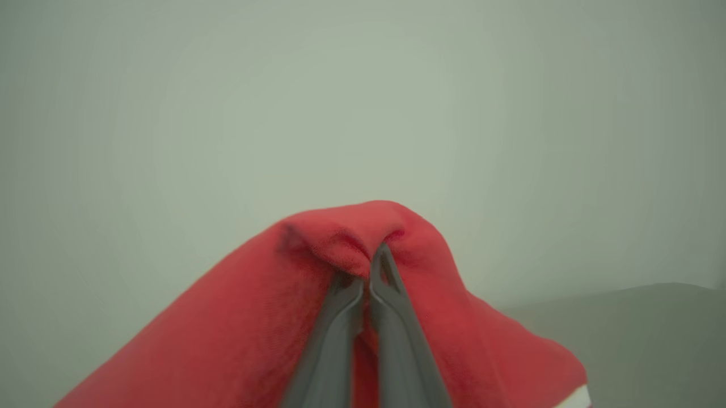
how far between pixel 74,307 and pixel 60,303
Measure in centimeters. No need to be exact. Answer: About 3 cm.
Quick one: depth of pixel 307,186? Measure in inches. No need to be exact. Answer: About 26 in.
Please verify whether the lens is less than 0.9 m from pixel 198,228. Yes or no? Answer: Yes.
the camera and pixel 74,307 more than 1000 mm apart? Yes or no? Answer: No.
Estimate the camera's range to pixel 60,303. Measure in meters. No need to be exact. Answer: About 0.62 m.
